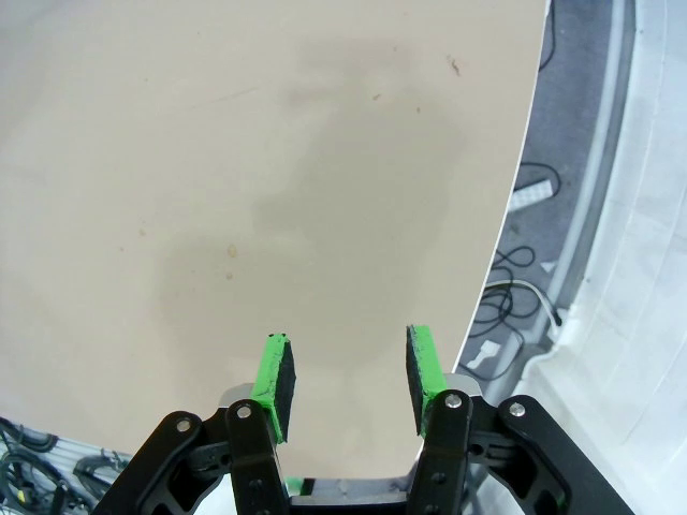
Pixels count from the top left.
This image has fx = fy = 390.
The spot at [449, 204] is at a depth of 0.310 metres.
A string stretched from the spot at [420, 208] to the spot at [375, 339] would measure 0.128 metres.
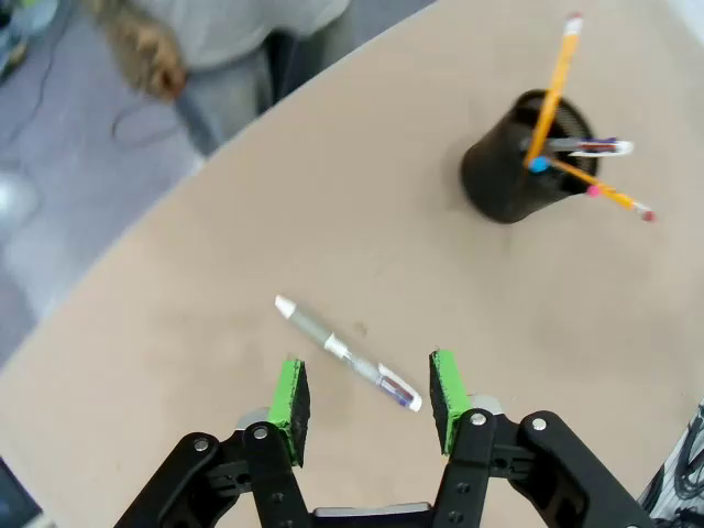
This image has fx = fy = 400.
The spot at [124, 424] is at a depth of 0.280 metres.
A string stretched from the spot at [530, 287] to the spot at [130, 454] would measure 0.381 metres.
